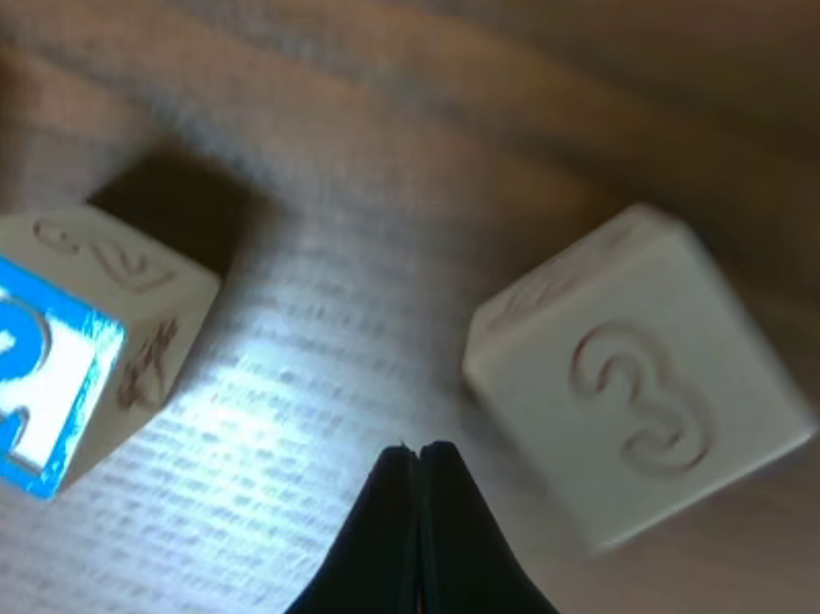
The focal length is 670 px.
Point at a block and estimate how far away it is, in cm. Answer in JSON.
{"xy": [627, 376], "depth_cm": 7.7}
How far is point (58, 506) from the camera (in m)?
0.127
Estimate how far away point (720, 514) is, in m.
0.109
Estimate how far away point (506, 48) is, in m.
0.102
